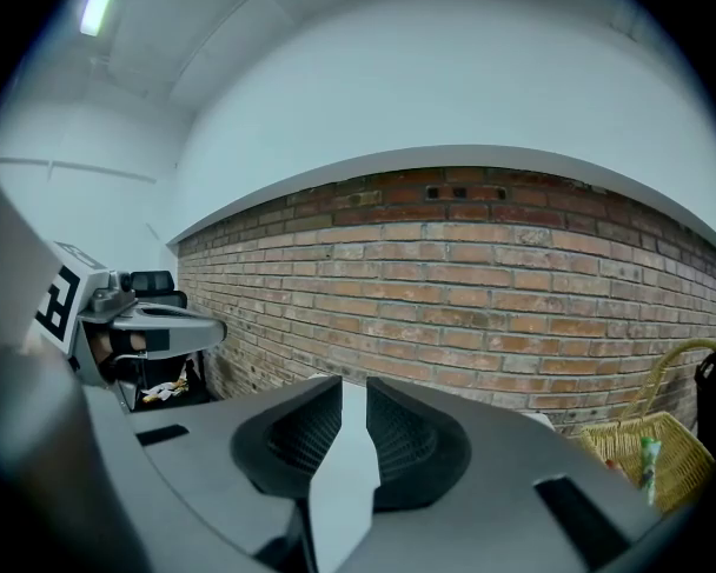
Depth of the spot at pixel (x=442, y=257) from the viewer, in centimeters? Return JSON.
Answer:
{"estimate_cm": 46.3}
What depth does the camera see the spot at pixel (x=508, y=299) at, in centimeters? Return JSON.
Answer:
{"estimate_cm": 39.2}
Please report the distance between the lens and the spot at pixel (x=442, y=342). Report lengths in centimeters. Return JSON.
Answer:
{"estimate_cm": 46.4}
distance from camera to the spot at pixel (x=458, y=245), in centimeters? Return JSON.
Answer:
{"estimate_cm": 44.4}
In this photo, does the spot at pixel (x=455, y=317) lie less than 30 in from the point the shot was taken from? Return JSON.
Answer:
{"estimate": true}
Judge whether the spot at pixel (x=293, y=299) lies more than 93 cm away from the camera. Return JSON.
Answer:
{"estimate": false}
